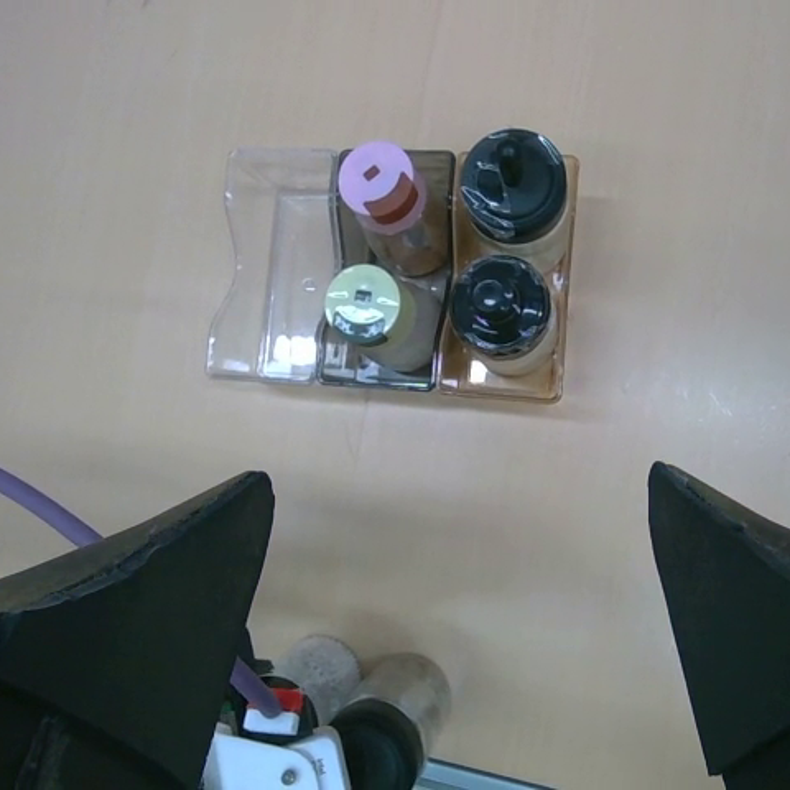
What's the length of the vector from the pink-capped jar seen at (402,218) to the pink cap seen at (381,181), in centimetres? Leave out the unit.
2.5
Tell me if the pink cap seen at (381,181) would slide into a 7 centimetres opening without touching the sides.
Yes
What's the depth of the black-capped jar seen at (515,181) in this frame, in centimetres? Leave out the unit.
36.3
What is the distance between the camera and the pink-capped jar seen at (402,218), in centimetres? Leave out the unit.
39.7
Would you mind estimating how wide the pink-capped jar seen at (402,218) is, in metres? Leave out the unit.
0.045
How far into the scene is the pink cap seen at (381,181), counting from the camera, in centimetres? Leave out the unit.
38.3
